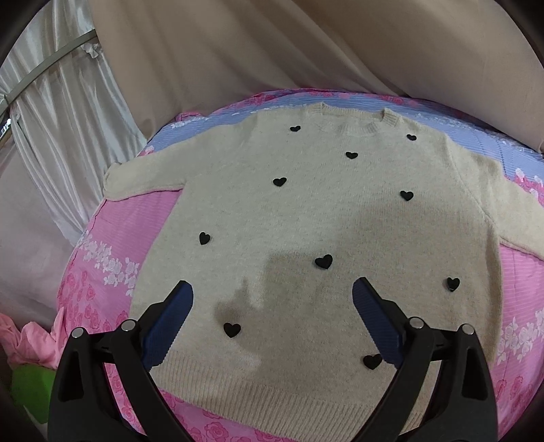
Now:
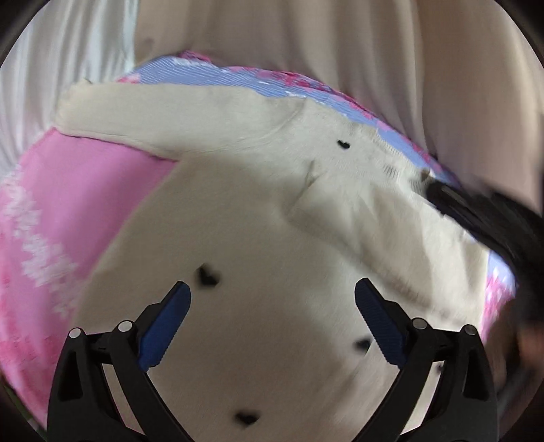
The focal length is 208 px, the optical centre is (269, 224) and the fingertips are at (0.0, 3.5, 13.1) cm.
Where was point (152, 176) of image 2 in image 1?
[172, 202]
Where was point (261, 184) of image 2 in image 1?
[237, 183]
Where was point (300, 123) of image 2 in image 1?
[256, 131]
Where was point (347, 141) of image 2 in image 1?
[298, 125]
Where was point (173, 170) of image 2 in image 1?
[180, 196]
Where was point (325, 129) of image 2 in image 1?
[278, 125]
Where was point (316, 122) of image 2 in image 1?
[270, 124]
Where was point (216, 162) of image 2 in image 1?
[206, 180]
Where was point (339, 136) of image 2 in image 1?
[291, 124]
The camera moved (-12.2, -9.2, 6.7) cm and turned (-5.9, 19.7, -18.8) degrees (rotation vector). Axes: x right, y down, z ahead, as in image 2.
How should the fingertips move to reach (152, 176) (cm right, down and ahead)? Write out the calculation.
Match in image 1: (172, 202)
Lens distortion: large, but it has little effect on this depth
Corrected for the turn = (172, 202) rotated by (5.9, -19.7, 18.8) degrees = (82, 118)
Parallax in x = 82 - 152 = -70 px
Pixels from centre = 82 - 269 = -187 px
Depth = (focal length · move right - pixels from centre · move ahead) / parallax = (208 · (-12.2) - (-187) · 6.7) / (-70) = (-2537.6 - (-1252.9)) / (-70) = -1284.7 / (-70) = 18.4 cm
Right of the camera ≈ -12.0 cm
Down from the camera ≈ -4.9 cm
From the fingertips = (right, down, depth) - fingertips = (-12.0, -4.9, 18.4) - (0.0, 3.5, 13.1) = (-12.0, -8.4, 5.3) cm
Would the fingertips close on that exact spot? no
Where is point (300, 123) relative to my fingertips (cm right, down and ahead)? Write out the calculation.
Match in image 1: (256, 131)
Lens distortion: small
Corrected for the turn = (256, 131) rotated by (5.9, -19.7, 18.8) degrees = (218, 86)
Parallax in x = 218 - 300 = -82 px
Pixels from centre = 218 - 269 = -51 px
Depth = (focal length · move right - pixels from centre · move ahead) / parallax = (208 · (-12.2) - (-51) · 6.7) / (-82) = (-2537.6 - (-341.7)) / (-82) = -2195.9 / (-82) = 26.8 cm
Right of the camera ≈ 4.4 cm
Down from the camera ≈ -14.4 cm
From the fingertips = (right, down, depth) - fingertips = (4.4, -14.4, 26.8) - (0.0, 3.5, 13.1) = (4.4, -17.9, 13.7) cm
Would the fingertips close on that exact spot? no
